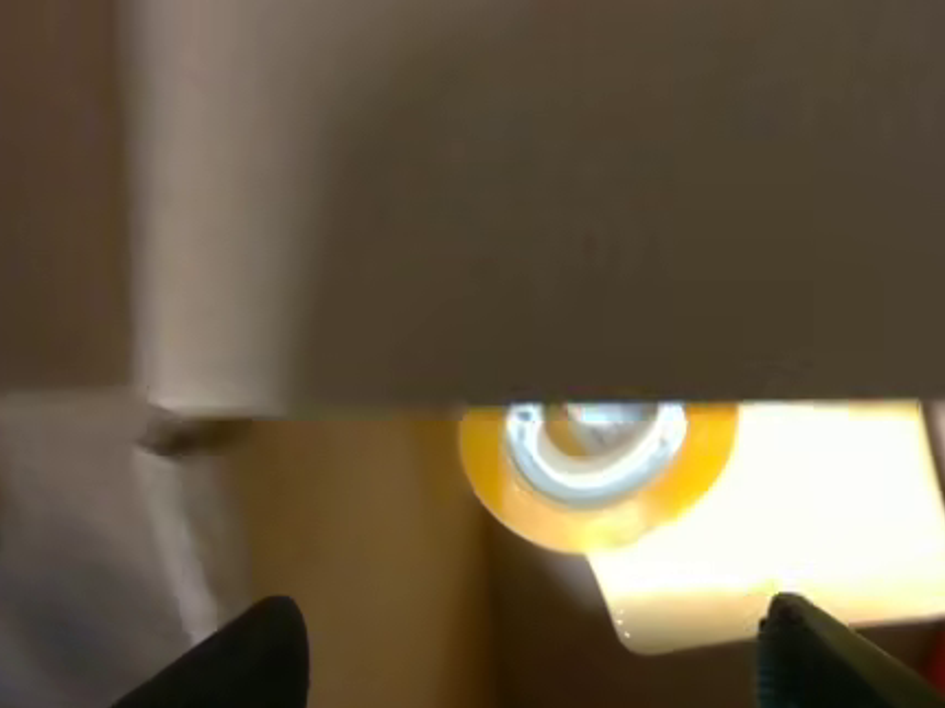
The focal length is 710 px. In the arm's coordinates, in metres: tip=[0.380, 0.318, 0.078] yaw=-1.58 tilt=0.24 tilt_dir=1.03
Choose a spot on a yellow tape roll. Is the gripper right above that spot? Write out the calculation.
Yellow tape roll: at (568, 527)
Going straight down, the gripper lands at: (587, 472)
Offset right in the picture ≈ -0.003 m
Offset up in the picture ≈ -0.011 m
Picture right, in the arm's axes = (cos(yaw), sin(yaw)) = (cos(-1.58), sin(-1.58)) = (-0.009, -1.000)
Picture up, in the arm's axes = (-sin(yaw), cos(yaw)) = (1.000, -0.009)
Move = offset right × picture right + offset up × picture up = -0.003 × (-0.009, -1.000) + (-0.011) × (1.000, -0.009) = (-0.011, 0.003) m
New position = tip + move = (0.380, 0.318) + (-0.011, 0.003) = (0.369, 0.321) m
Distance to move = √((-0.011)² + 0.003²) = 0.011 m
Lined up (within 0.02 m)? 0.011 < 0.02, so yes
